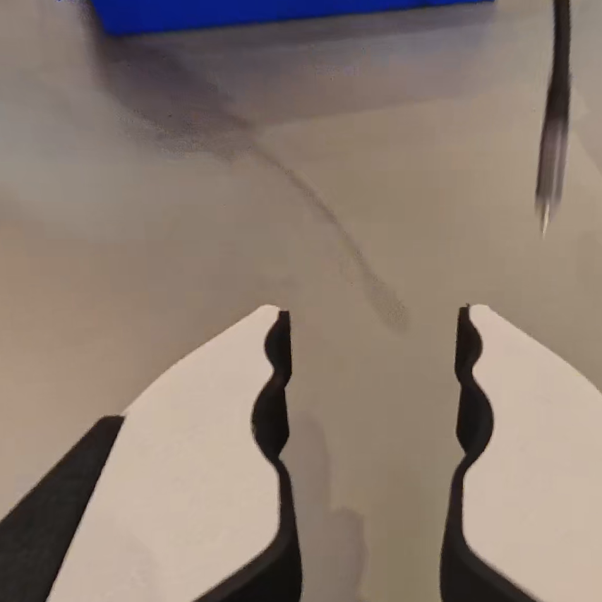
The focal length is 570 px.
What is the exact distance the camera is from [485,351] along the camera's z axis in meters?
0.104

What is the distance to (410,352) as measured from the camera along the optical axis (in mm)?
247

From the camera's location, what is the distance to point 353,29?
38.7 cm

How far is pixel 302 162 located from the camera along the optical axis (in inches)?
12.44

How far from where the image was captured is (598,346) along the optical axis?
0.246 meters
